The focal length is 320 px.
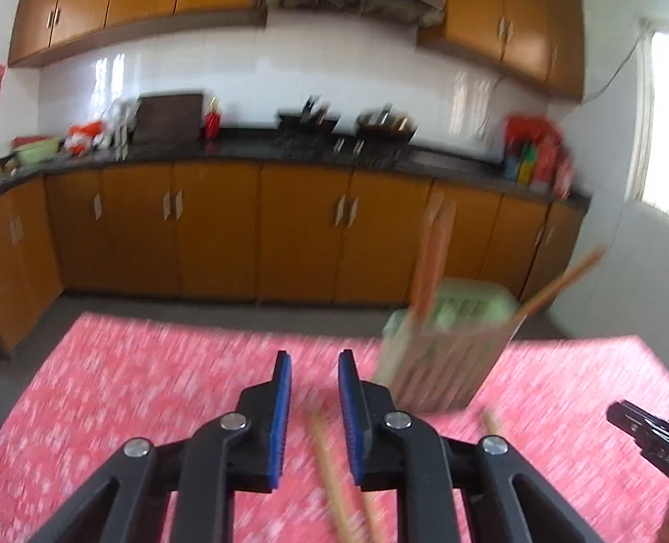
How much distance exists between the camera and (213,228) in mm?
1319

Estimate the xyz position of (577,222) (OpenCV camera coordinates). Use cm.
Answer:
(151.9, -32.0, 154.8)

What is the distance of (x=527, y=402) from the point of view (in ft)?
1.206

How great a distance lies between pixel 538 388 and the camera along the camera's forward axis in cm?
39.4

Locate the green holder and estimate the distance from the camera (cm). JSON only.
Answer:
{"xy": [441, 354], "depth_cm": 28.1}

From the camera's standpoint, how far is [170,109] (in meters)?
1.456

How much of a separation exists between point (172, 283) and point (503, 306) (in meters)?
1.473

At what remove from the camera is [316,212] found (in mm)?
1357

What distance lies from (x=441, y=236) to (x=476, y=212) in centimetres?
144.4

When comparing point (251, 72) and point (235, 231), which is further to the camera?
point (251, 72)

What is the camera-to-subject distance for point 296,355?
408mm

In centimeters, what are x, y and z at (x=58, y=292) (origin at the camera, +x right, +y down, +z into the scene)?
(-151.4, 10.2, 127.0)

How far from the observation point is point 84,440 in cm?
22.2

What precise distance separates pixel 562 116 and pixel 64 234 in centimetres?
315.8

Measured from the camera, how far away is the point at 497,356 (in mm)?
298

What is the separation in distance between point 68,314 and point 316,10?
211.1 cm

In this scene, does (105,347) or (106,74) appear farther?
(106,74)

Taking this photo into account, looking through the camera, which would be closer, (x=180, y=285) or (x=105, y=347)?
(x=105, y=347)
